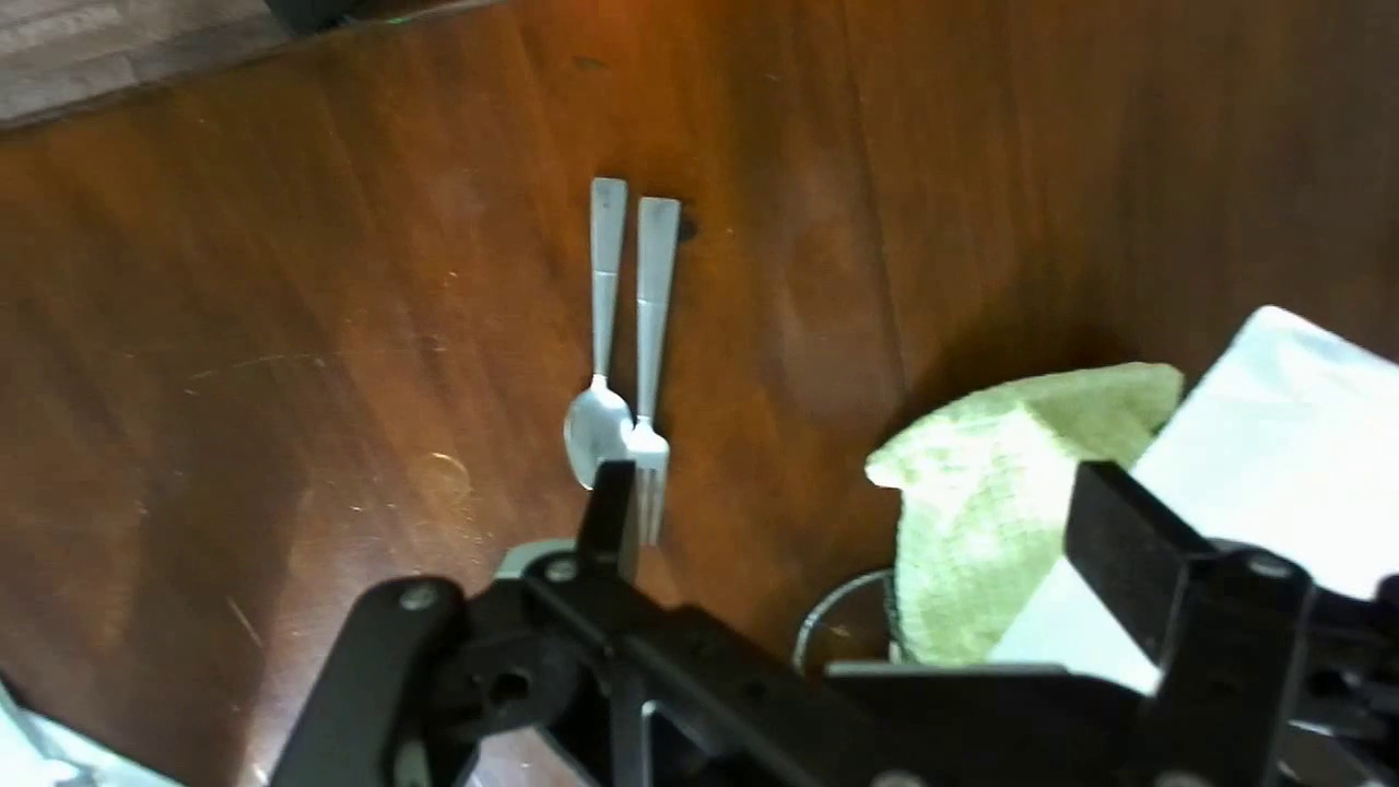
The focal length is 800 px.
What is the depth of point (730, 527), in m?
0.47
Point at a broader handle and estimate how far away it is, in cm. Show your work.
Position in the image: (658, 214)
Edges: (657, 395), (659, 198)
Apparent span = sqrt((659 - 657)^2 + (395 - 198)^2) = 197 px
True span: about 10.2 cm
Depth = focal length * true span / apparent span = 800 * 10.2 / 197 = 41.4 cm
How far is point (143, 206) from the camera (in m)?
0.37
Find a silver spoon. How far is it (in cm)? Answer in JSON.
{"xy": [599, 413], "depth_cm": 43.0}
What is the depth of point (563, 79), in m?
0.37
